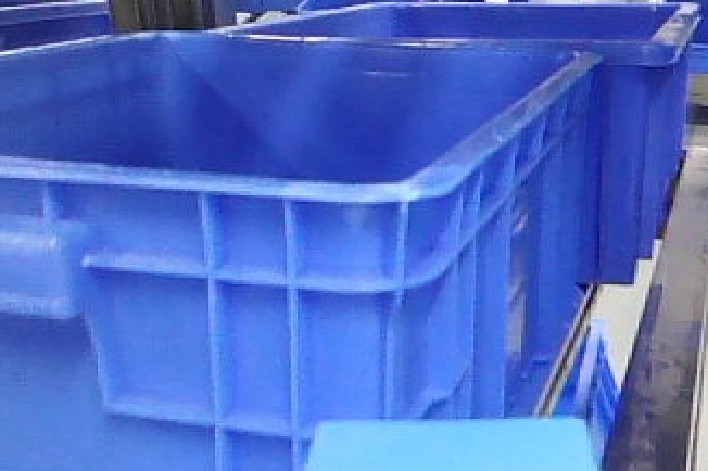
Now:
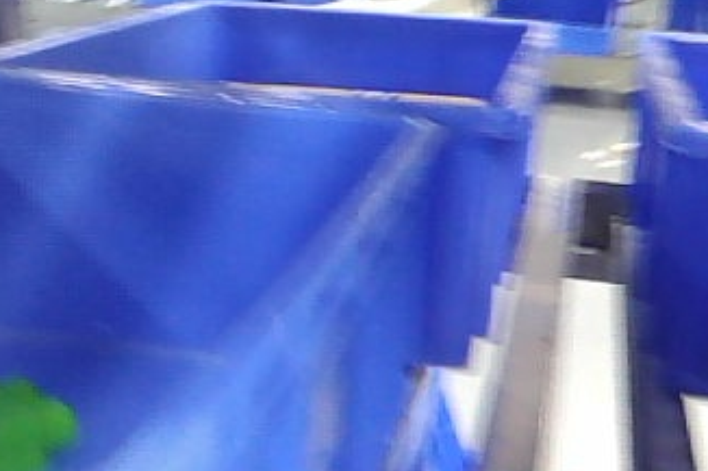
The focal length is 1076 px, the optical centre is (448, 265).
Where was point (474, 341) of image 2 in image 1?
[640, 264]
